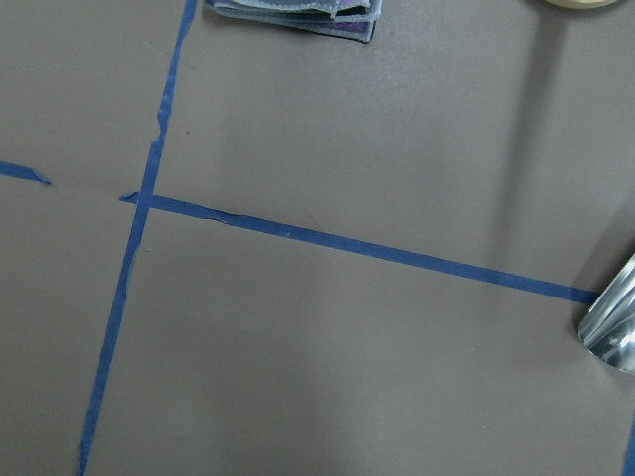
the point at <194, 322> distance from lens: 34.8 centimeters
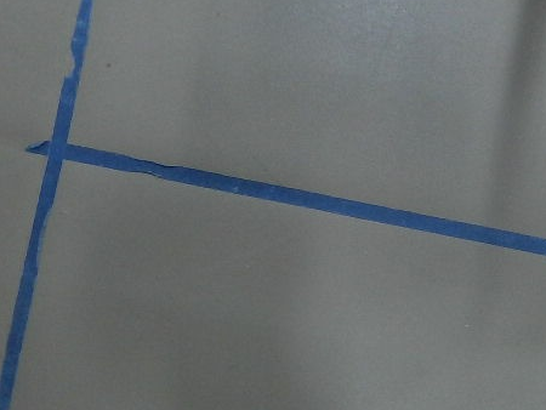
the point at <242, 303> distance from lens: 34.5 centimeters
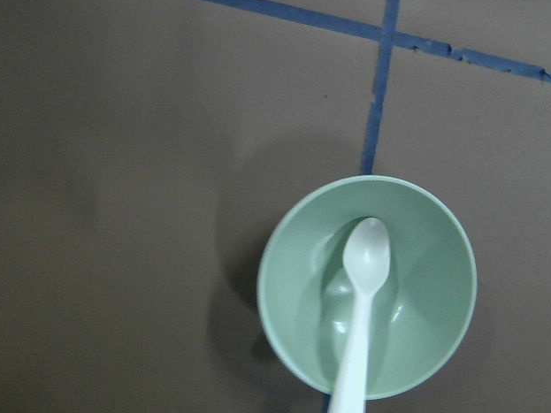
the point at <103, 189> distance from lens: 26.8 centimeters
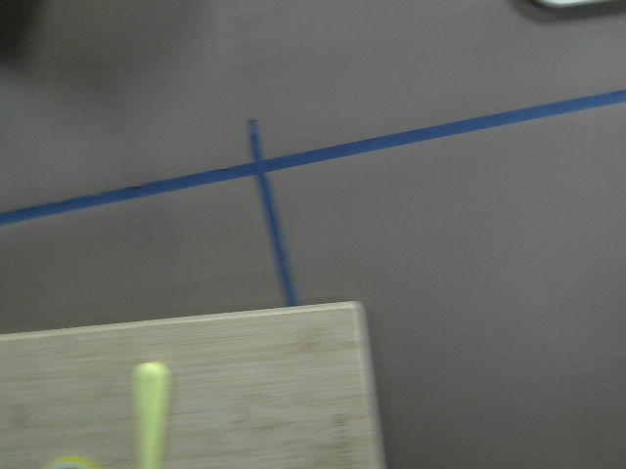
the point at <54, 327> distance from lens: 38.6 centimeters
